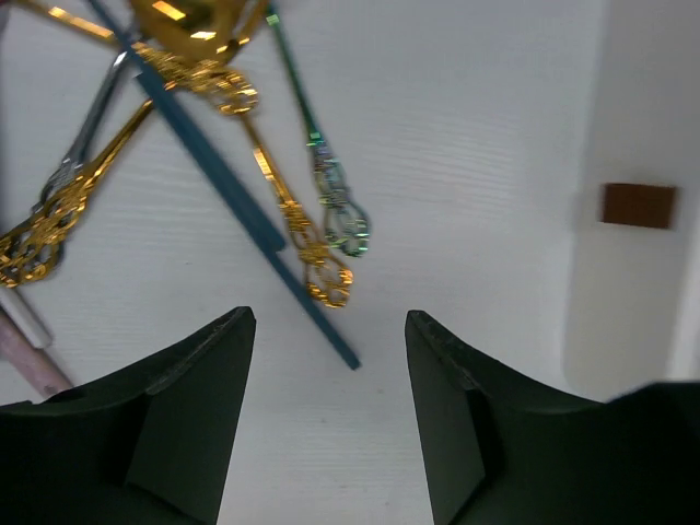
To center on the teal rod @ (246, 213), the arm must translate left.
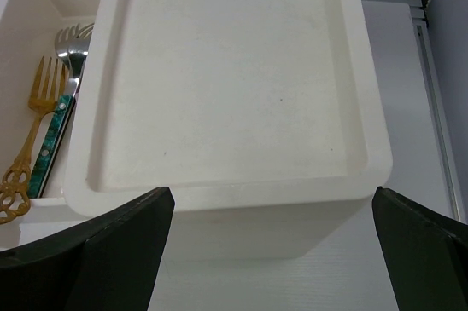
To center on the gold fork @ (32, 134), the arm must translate left.
